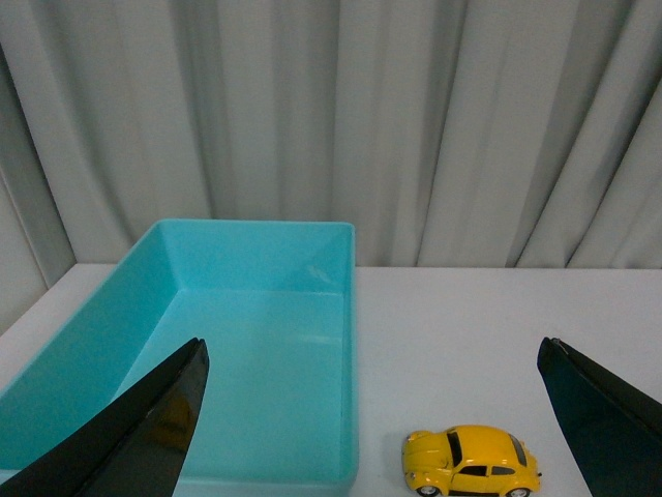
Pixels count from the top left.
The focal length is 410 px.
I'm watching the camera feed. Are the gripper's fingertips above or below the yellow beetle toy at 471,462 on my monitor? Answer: above
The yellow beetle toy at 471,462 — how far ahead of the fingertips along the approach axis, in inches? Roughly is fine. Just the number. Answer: 4
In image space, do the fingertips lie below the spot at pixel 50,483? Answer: no
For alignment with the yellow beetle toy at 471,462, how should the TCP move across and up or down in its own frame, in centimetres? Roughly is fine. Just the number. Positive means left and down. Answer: -10, 22
